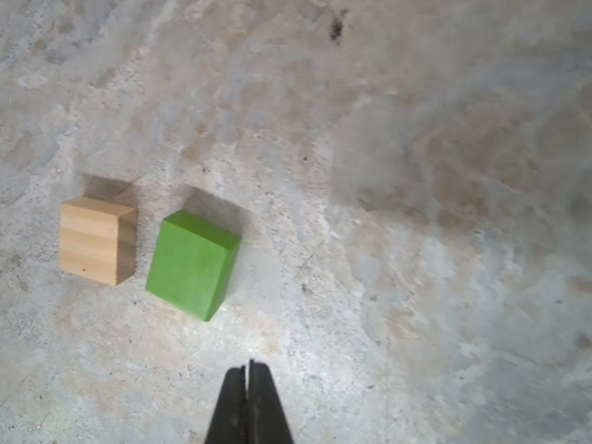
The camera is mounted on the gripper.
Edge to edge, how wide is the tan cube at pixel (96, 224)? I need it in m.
0.033 m
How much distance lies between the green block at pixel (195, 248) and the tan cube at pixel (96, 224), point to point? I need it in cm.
4.7 cm
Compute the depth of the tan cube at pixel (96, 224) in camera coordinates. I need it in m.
0.162 m
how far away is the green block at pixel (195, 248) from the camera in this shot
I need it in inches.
5.8 in
